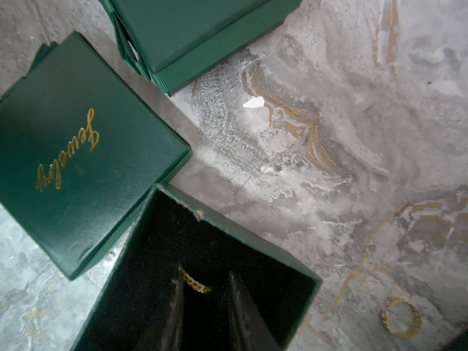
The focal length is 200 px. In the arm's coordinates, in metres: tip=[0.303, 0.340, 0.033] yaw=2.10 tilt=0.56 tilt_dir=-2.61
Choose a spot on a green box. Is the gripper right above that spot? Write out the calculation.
Green box: at (181, 35)
Where the gripper would land: (209, 269)
Offset right in the picture ≈ -0.012 m
Offset up in the picture ≈ 0.103 m
Picture right, in the arm's axes = (cos(yaw), sin(yaw)) = (cos(2.10), sin(2.10)) = (-0.505, 0.863)
Picture up, in the arm's axes = (-sin(yaw), cos(yaw)) = (-0.863, -0.505)
Move = offset right × picture right + offset up × picture up = -0.012 × (-0.505, 0.863) + 0.103 × (-0.863, -0.505) = (-0.083, -0.062) m
Goal = tip + move = (0.303, 0.340) + (-0.083, -0.062) = (0.220, 0.278) m
Distance to move = √((-0.083)² + (-0.062)²) = 0.104 m
Lined up (within 0.02 m)? 0.104 ≥ 0.02, so no
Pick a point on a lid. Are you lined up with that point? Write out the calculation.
Lid: at (70, 149)
Where the gripper would land: (209, 269)
Offset right in the picture ≈ -0.069 m
Offset up in the picture ≈ 0.061 m
Picture right, in the arm's axes = (cos(yaw), sin(yaw)) = (cos(2.10), sin(2.10)) = (-0.505, 0.863)
Picture up, in the arm's axes = (-sin(yaw), cos(yaw)) = (-0.863, -0.505)
Move = offset right × picture right + offset up × picture up = -0.069 × (-0.505, 0.863) + 0.061 × (-0.863, -0.505) = (-0.018, -0.090) m
Goal = tip + move = (0.303, 0.340) + (-0.018, -0.090) = (0.285, 0.250) m
Distance to move = √((-0.018)² + (-0.090)²) = 0.092 m
Lined up (within 0.02 m)? 0.092 ≥ 0.02, so no
